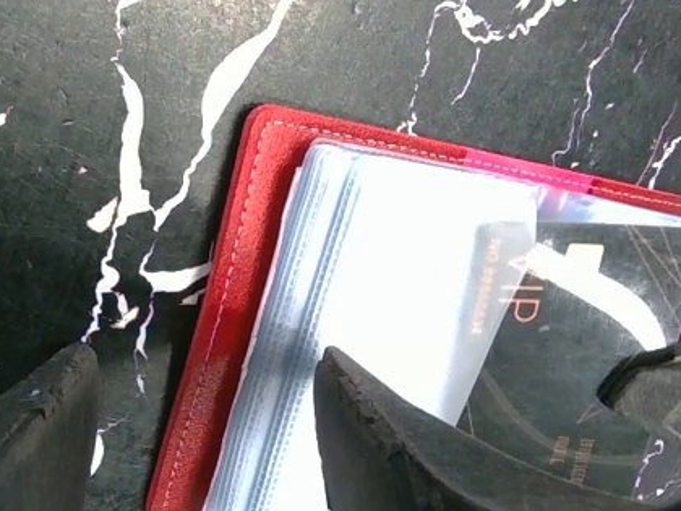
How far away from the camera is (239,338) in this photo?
0.16m

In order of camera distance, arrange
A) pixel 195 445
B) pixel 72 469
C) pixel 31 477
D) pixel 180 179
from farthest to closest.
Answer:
1. pixel 195 445
2. pixel 180 179
3. pixel 72 469
4. pixel 31 477

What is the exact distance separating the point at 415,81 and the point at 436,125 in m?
0.01

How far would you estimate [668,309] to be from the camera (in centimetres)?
23.6

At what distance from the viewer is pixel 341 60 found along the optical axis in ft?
0.49

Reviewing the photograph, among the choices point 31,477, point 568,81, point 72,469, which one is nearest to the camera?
point 31,477

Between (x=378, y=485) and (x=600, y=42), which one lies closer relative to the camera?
(x=378, y=485)

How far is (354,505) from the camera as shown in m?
0.10

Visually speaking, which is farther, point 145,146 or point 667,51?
point 667,51

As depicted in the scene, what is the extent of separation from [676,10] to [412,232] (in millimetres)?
95

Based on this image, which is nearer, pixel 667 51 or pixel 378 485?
pixel 378 485

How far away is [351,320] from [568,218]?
7.2 centimetres

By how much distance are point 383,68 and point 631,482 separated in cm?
19.7

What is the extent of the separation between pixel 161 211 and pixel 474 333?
3.43 inches

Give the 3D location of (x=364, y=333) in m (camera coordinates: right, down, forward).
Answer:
(0.005, 0.018, 0.162)

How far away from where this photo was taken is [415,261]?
16.3 centimetres

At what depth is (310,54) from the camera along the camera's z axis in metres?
0.14

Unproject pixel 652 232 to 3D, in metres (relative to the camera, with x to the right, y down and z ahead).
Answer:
(0.088, -0.006, 0.220)

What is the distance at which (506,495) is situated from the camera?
74mm

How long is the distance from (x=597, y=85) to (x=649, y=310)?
0.08 metres

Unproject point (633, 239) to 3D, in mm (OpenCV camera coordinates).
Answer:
(81, -4, 215)

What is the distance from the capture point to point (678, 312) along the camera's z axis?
0.790ft

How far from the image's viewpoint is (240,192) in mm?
145
